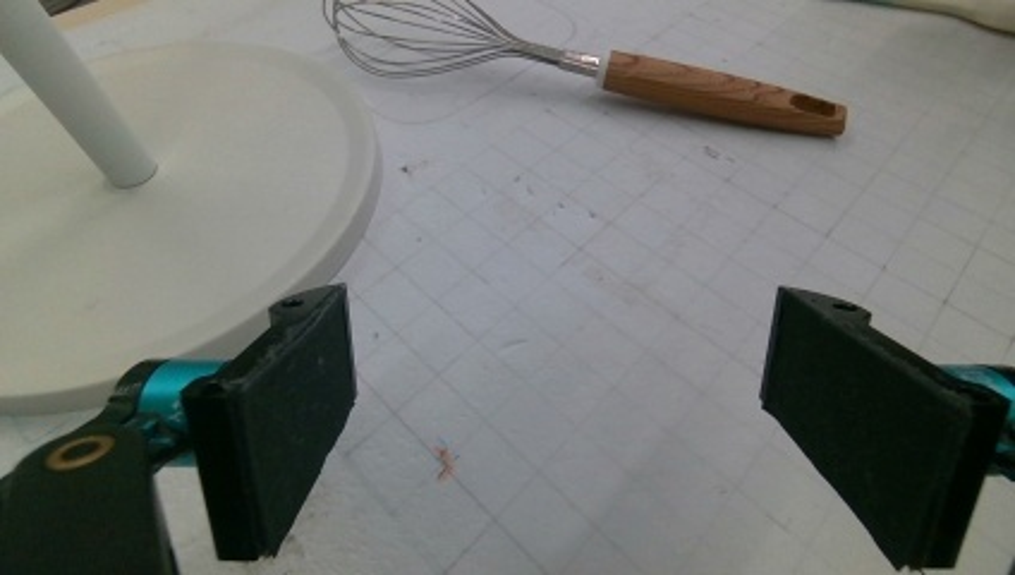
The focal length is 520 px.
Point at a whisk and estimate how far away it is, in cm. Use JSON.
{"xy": [408, 39], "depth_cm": 30.7}
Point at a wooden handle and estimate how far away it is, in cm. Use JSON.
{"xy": [716, 94], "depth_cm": 25.0}
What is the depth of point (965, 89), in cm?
28.0
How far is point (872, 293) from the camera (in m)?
0.203
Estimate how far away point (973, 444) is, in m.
0.060
